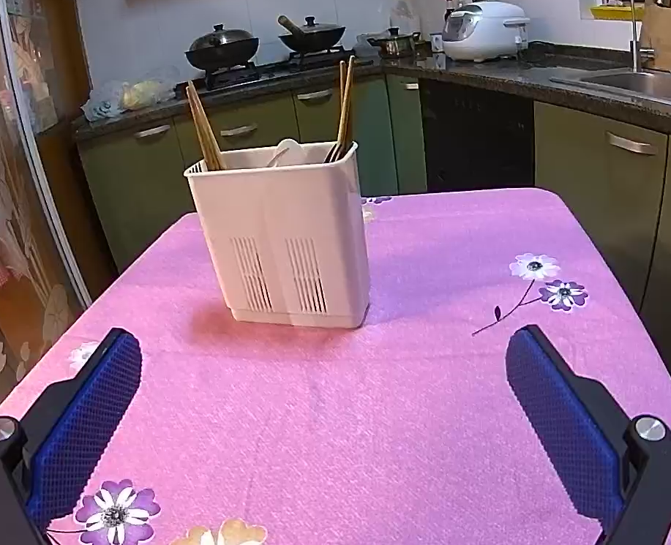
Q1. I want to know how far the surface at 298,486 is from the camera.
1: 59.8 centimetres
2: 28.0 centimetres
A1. 2

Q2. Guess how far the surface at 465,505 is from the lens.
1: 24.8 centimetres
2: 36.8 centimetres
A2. 1

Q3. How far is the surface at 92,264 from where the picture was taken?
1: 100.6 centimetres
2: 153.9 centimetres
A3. 2

